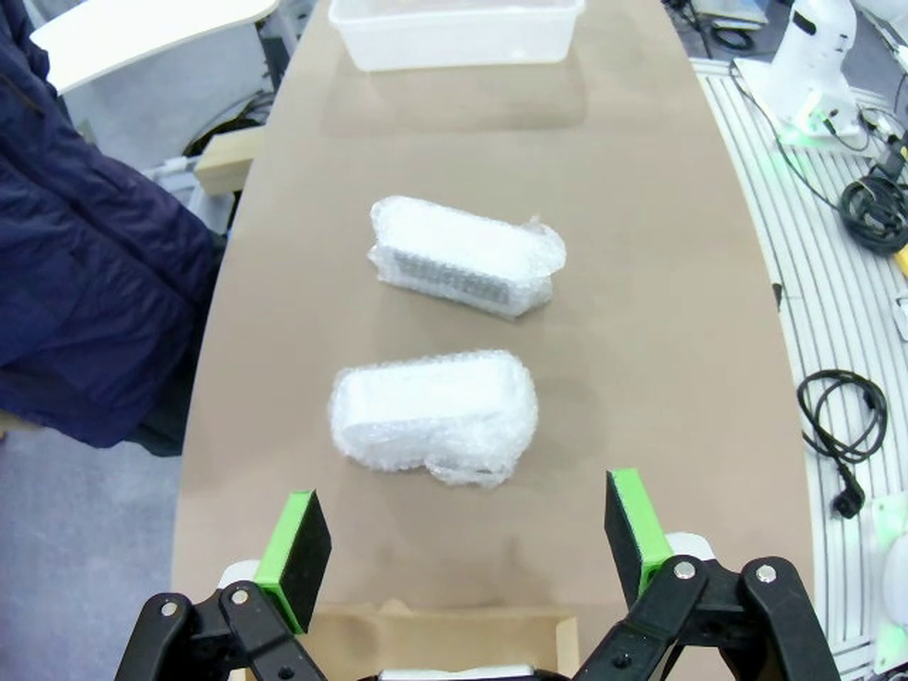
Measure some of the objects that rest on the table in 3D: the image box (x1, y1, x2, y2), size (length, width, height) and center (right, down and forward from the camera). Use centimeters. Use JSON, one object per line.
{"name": "bubble wrapped package", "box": [329, 350, 538, 488], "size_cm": [15.0, 9.1, 8.5], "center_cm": [-1.4, 6.8, 40.3]}
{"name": "bubble wrapped package", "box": [369, 196, 566, 318], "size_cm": [16.9, 6.4, 8.0], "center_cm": [1.1, -6.9, 46.3]}

